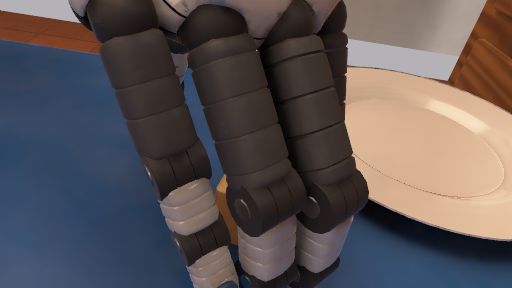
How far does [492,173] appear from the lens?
0.337 meters

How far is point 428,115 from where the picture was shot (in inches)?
16.39

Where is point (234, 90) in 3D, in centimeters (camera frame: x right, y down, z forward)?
(-0.7, -1.7, 11.7)

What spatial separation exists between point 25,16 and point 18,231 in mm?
2920

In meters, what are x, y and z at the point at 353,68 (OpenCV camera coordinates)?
(0.125, -0.097, 0.462)

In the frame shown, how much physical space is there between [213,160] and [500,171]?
0.270 meters

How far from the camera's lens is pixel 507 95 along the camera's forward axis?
1072 millimetres

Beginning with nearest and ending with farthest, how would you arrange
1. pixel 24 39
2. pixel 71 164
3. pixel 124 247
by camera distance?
pixel 124 247 < pixel 71 164 < pixel 24 39

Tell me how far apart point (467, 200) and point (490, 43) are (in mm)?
1196

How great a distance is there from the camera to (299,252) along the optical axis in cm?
15.4

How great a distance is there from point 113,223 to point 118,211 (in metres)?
0.011

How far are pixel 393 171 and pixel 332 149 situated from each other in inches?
8.17

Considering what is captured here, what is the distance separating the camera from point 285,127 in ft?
0.447

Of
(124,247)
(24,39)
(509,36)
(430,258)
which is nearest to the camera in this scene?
(124,247)

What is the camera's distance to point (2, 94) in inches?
13.34

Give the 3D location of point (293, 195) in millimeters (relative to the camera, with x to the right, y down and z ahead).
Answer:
(13, 18, 128)

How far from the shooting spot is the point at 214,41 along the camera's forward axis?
0.377ft

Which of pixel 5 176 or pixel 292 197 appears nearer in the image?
pixel 292 197

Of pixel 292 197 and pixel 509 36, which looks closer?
pixel 292 197

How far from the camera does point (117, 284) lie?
20.3cm

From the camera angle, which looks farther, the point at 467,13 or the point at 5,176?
the point at 467,13

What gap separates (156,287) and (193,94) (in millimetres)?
229

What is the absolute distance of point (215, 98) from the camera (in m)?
0.118
